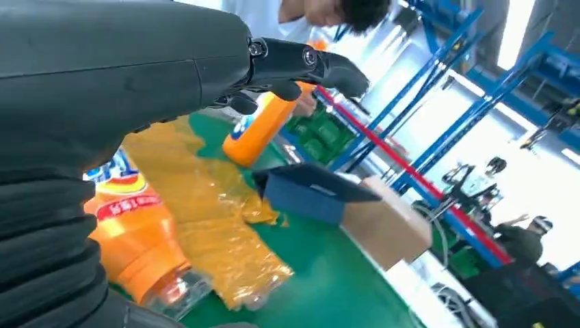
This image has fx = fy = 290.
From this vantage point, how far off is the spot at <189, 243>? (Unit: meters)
About 0.331 m.
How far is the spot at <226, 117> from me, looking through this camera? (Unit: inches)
About 29.2 in.
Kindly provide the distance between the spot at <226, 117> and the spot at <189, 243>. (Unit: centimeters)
About 46.3 cm.
